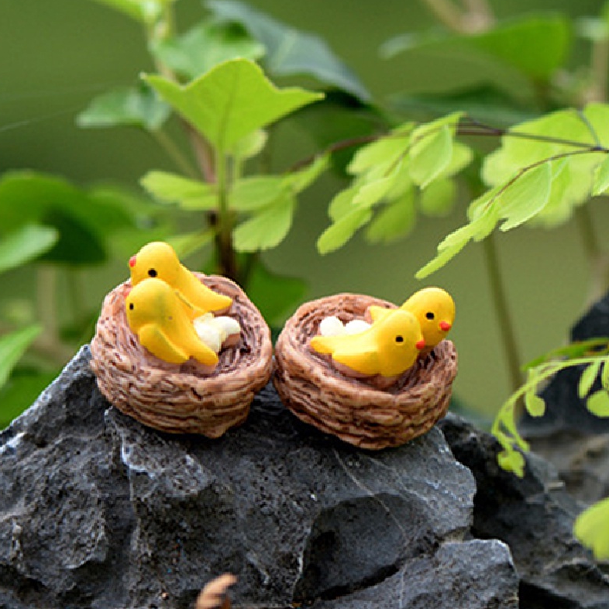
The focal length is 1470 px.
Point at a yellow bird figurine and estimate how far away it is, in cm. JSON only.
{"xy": [376, 345], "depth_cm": 17.3}
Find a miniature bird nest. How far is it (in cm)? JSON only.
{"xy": [189, 379], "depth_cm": 17.1}
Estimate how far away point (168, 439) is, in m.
0.175
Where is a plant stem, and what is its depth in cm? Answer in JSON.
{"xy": [503, 314], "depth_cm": 25.4}
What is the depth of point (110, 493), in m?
0.176
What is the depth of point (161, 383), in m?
0.170
